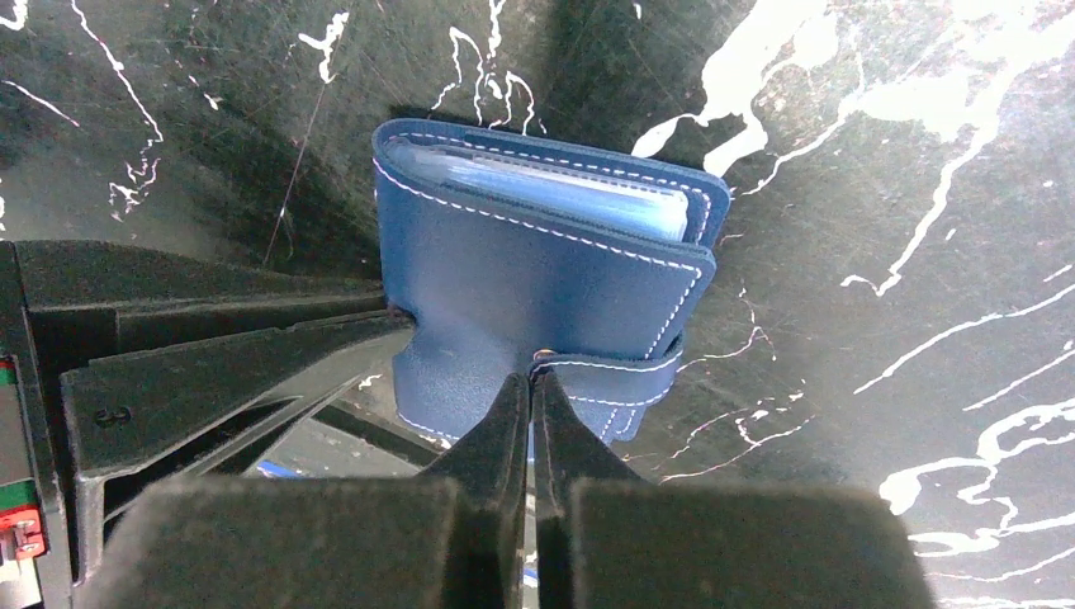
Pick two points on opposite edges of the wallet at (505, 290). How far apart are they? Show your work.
True span ≈ 7.5 cm
Opposite edges: (383, 270), (685, 320)
Apparent span = √((685 - 383)² + (320 - 270)²) = 306 px
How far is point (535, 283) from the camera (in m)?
0.128
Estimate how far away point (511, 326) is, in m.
0.142
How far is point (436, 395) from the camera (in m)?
0.173
